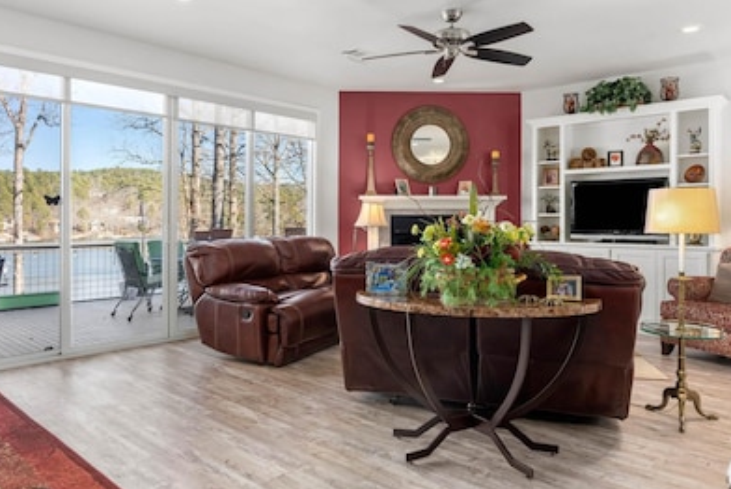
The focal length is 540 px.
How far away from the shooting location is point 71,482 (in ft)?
7.63

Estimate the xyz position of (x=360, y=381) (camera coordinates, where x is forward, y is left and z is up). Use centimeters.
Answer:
(338, 3, -84)

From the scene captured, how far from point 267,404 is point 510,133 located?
4.87 metres

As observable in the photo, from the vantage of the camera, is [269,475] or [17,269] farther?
[17,269]

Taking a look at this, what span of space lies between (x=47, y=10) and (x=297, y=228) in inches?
130

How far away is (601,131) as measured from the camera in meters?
6.37

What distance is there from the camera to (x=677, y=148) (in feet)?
18.6

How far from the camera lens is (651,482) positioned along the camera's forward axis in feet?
7.84

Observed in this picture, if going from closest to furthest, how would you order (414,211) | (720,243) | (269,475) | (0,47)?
(269,475), (0,47), (720,243), (414,211)

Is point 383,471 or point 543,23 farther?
point 543,23

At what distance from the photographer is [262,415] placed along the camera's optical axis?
317 centimetres

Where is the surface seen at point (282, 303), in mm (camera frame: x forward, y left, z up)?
(4294, 654, -458)

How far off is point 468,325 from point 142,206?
11.3 feet

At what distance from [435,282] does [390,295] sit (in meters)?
0.30

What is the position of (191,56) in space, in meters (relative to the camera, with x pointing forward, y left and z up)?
(5.29, 1.71, 1.85)

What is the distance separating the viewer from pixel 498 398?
10.1ft

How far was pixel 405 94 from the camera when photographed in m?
6.84

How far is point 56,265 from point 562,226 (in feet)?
17.0

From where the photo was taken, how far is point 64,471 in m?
2.42

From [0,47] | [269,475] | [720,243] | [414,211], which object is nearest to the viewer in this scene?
[269,475]

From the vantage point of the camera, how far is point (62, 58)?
4420 mm

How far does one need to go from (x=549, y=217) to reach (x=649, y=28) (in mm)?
2507

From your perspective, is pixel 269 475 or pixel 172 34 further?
pixel 172 34
